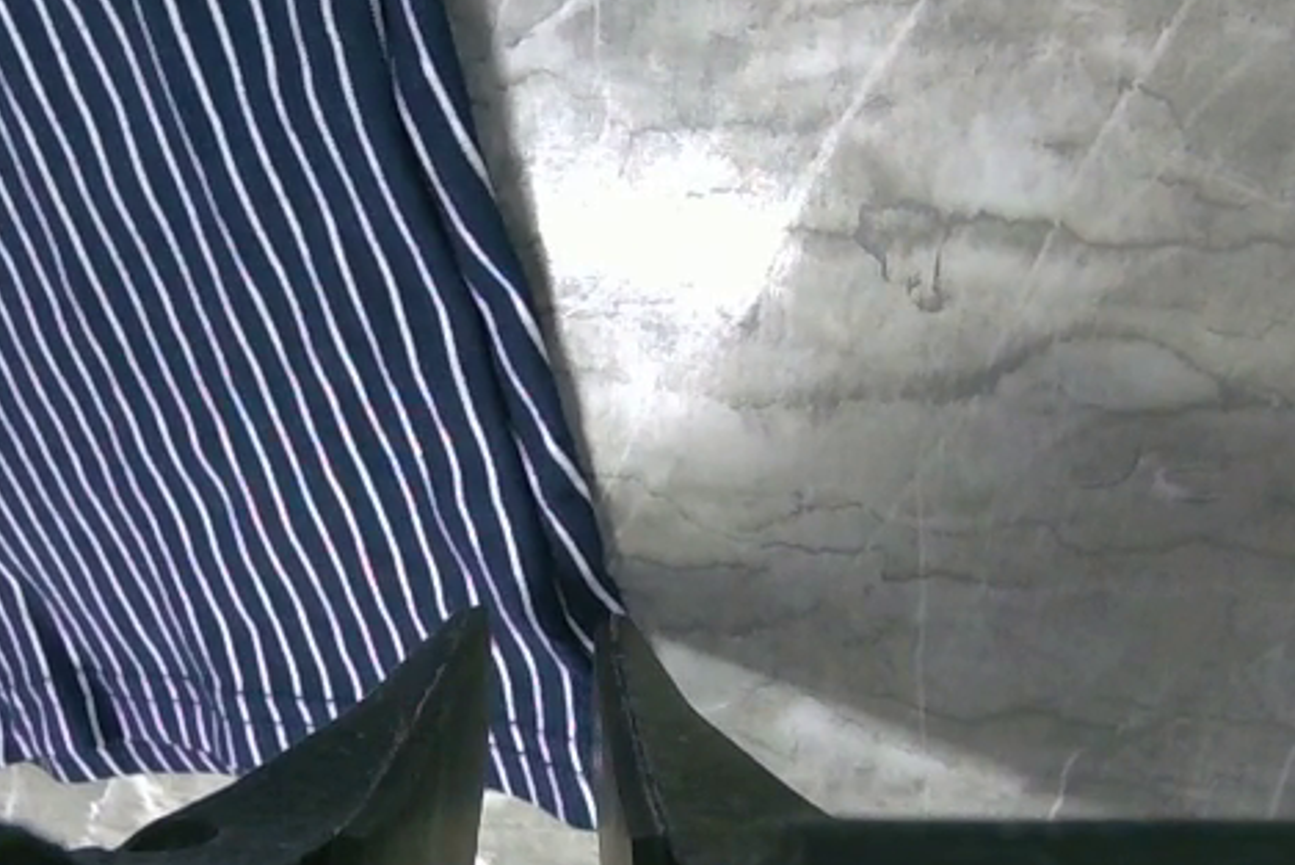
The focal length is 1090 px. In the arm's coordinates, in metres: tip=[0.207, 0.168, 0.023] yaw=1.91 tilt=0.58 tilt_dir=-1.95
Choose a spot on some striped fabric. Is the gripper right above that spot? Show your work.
Striped fabric: pixel (117, 404)
Spot straight below the gripper: (572, 599)
Offset right in the picture ≈ -0.086 m
Offset up in the picture ≈ 0.015 m
Picture right, in the arm's axes = (cos(yaw), sin(yaw)) = (cos(1.91), sin(1.91)) = (-0.333, 0.943)
Picture up, in the arm's axes = (-sin(yaw), cos(yaw)) = (-0.943, -0.333)
Move = offset right × picture right + offset up × picture up = -0.086 × (-0.333, 0.943) + 0.015 × (-0.943, -0.333) = (0.014, -0.086) m
New position = tip + move = (0.207, 0.168) + (0.014, -0.086) = (0.221, 0.082) m
Distance to move = √(0.014² + (-0.086)²) = 0.087 m
Lined up (within 0.02 m)? 0.087 ≥ 0.02, so no
